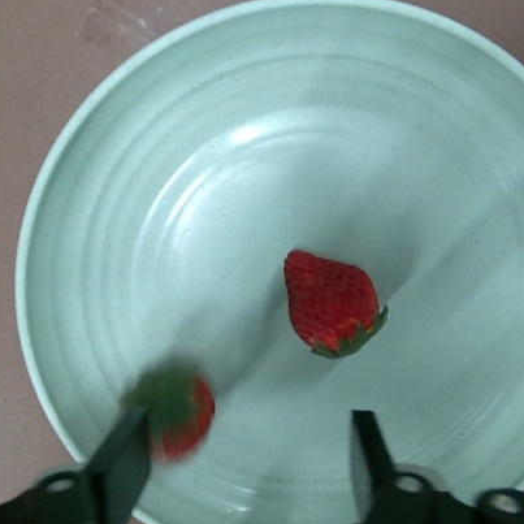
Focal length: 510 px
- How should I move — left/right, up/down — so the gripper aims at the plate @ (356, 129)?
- right by 1 in, up by 4 in
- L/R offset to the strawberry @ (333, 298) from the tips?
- right by 1 in
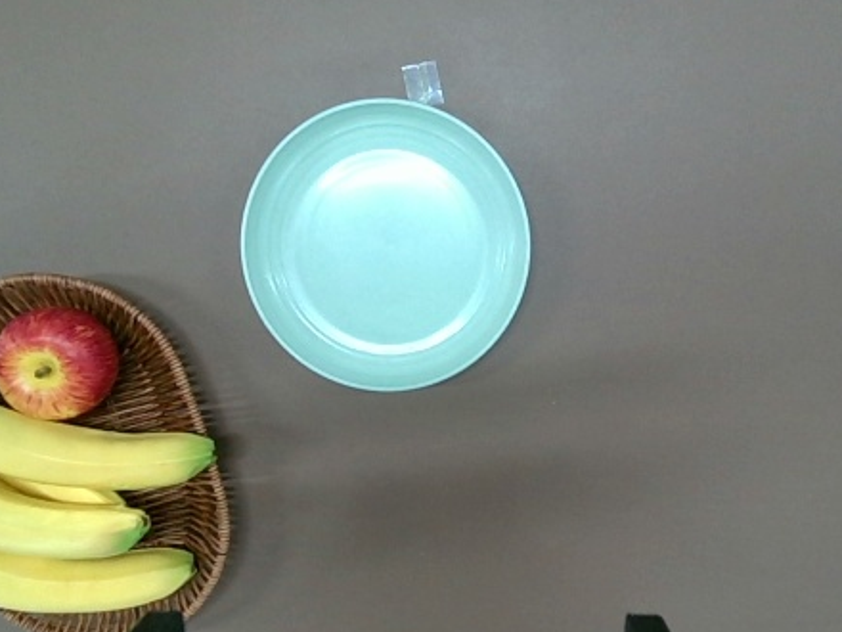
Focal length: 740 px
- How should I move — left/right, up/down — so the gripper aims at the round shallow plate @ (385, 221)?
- left by 1 in, up by 5 in
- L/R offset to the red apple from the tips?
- left by 10 in
